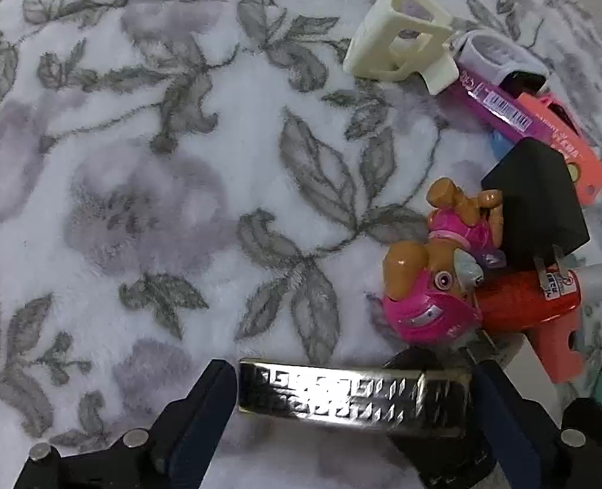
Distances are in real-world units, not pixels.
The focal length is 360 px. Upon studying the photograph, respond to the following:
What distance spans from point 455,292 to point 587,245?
148mm

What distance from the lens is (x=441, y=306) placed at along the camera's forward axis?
0.118 meters

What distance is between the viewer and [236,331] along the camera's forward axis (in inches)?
5.36

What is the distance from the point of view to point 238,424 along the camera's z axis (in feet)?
0.424

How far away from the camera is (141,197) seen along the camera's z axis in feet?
0.452

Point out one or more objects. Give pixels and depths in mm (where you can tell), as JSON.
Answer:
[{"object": "white watch", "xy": [500, 57]}, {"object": "cream toy basket", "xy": [400, 37]}, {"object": "red glue stick", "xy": [529, 301], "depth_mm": 135}, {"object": "shiny metal harmonica", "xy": [353, 388], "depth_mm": 108}, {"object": "black plug charger", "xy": [535, 201], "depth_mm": 132}, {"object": "flowered blanket", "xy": [117, 159], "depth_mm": 138}]

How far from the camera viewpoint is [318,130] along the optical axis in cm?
15.9

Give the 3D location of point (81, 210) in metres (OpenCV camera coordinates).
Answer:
(-0.093, -0.016, 0.132)

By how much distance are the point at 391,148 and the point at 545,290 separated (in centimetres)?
9.8

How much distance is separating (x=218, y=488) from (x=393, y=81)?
21.0 centimetres

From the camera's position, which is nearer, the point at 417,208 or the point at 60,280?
the point at 60,280

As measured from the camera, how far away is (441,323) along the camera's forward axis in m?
0.120

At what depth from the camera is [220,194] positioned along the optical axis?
14.5cm

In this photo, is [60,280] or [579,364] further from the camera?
[579,364]

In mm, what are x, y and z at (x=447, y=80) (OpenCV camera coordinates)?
(67, -81, 151)

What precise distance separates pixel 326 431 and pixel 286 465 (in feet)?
0.074

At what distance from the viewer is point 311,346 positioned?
0.461 feet

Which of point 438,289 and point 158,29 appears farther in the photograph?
point 158,29
